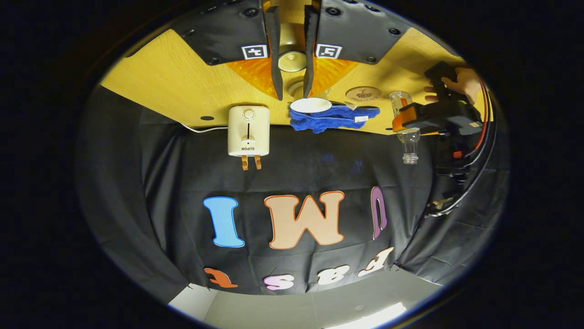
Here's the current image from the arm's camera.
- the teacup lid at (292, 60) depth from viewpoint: 9 cm
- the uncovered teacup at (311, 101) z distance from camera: 30 cm
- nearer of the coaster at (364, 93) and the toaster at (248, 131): The coaster
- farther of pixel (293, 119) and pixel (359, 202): Pixel (359, 202)
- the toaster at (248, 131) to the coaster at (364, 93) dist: 34 cm
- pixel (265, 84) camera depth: 11 cm
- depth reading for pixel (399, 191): 75 cm
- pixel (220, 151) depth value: 59 cm
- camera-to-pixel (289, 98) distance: 37 cm
